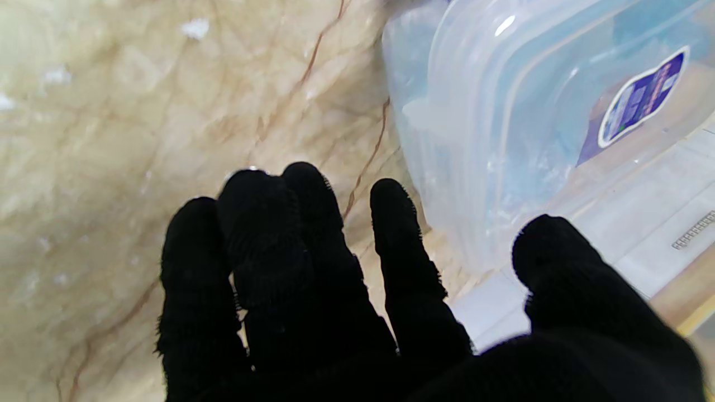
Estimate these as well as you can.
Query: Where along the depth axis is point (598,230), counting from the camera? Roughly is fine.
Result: 40 cm
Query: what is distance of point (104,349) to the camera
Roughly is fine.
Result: 17 cm
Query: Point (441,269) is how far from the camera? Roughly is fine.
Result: 31 cm
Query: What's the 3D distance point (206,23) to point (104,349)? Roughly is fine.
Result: 19 cm
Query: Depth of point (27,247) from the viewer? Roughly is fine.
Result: 13 cm
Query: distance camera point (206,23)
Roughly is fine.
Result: 11 cm
